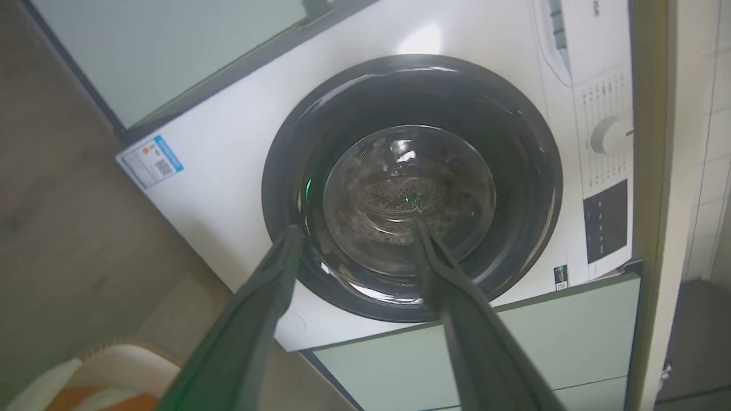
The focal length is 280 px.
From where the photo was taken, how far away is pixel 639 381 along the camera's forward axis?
69.7 cm

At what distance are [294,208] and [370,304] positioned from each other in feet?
0.83

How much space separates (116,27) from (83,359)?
0.46 metres

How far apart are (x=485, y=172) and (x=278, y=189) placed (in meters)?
0.33

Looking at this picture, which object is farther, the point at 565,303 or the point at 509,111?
the point at 565,303

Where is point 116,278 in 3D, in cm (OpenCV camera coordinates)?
(-41.8, 13.7, 46.0)

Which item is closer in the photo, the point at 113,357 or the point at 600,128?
the point at 113,357

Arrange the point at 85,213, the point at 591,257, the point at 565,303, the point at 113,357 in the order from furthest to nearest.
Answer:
the point at 565,303 → the point at 591,257 → the point at 85,213 → the point at 113,357

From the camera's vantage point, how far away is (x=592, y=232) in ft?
1.63

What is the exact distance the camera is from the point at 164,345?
492 mm

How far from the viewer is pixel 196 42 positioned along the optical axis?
40.0 centimetres

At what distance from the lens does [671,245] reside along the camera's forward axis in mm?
502

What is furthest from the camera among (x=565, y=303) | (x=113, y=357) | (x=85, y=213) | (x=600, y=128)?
(x=565, y=303)

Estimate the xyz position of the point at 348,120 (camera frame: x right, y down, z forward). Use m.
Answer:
(-0.022, -0.112, 0.404)

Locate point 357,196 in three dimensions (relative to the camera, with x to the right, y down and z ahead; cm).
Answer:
(-1.1, -0.2, 49.5)

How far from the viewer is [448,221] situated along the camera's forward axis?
1.644ft

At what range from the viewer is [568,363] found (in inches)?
27.56

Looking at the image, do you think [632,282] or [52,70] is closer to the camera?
[52,70]

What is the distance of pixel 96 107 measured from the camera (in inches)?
19.42

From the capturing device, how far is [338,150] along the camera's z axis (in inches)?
17.33

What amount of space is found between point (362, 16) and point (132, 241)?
550 millimetres

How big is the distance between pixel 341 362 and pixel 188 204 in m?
0.58

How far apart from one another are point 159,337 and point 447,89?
0.63 meters
